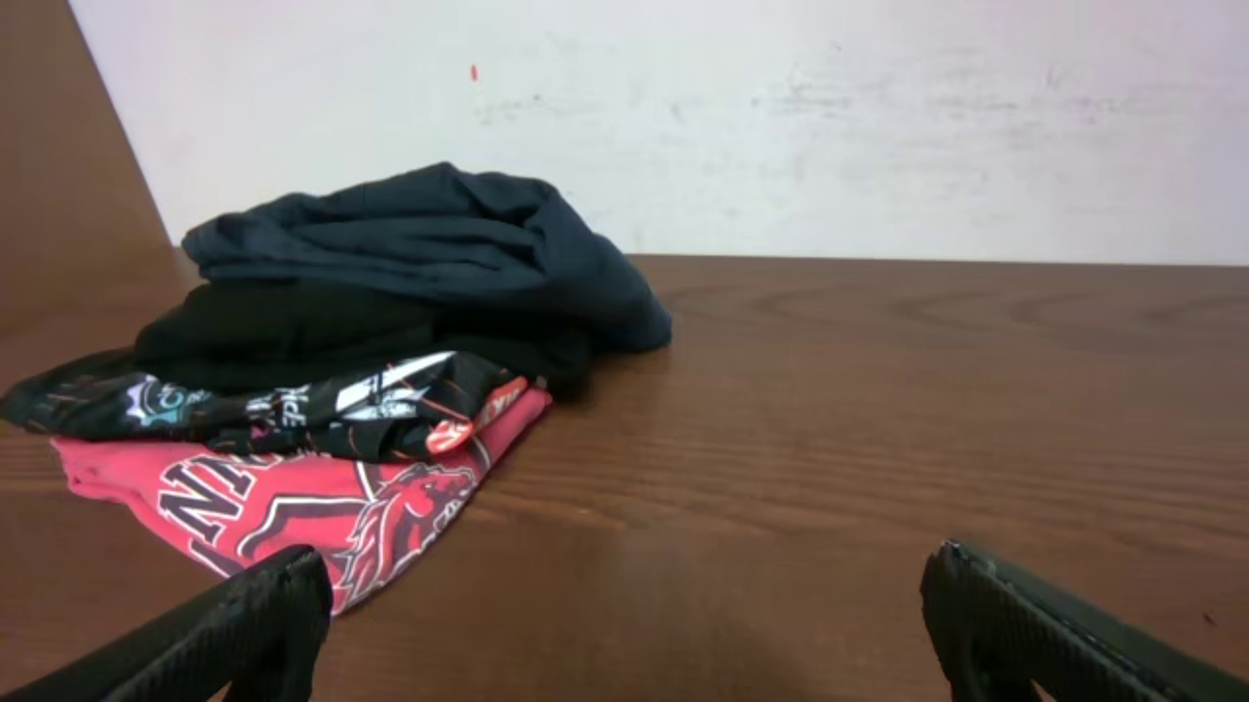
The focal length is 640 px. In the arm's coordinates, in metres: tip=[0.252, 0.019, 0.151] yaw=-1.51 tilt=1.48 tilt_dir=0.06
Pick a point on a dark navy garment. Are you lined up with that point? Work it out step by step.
Dark navy garment: pixel (432, 246)
Where the gripper would land, going straight down: below the image
Error right in the image: about -0.107 m
Error up in the image: about 0.261 m
Image right, in the arm's axes = (cos(yaw), sin(yaw)) = (cos(-1.51), sin(-1.51)) = (0.061, -0.998)
Image up, in the arm's axes = (-sin(yaw), cos(yaw)) = (0.998, 0.061)
Move = error right * image right + error up * image up = -0.107 * (0.061, -0.998) + 0.261 * (0.998, 0.061) = (0.254, 0.123) m
New position = tip + move = (0.252, 0.019) + (0.254, 0.123) = (0.506, 0.142) m
Distance to move = sqrt(0.254^2 + 0.123^2) = 0.282 m
Lined up (within 0.02 m)? 0.282 >= 0.02, so no
